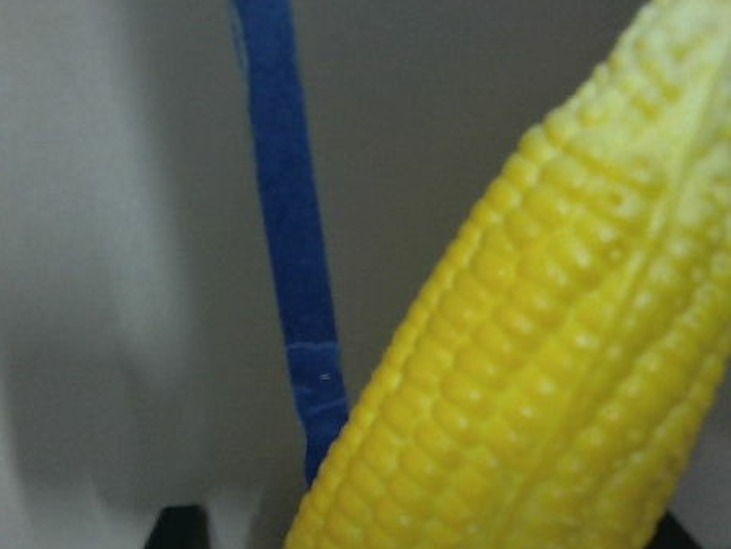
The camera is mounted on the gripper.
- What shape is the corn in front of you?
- It is long and rounded, narrowing towards its upper end.
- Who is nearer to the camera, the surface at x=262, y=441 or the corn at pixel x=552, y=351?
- the corn at pixel x=552, y=351
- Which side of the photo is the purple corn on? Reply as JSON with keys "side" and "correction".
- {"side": "right", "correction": "The corn is yellow, not purple."}
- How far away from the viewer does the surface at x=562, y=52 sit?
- ~134 millimeters
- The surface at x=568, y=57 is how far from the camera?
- ~135 millimeters
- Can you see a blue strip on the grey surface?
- Yes, a blue strip runs along the grey surface.
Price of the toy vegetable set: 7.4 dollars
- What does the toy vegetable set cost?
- 7.4 dollars
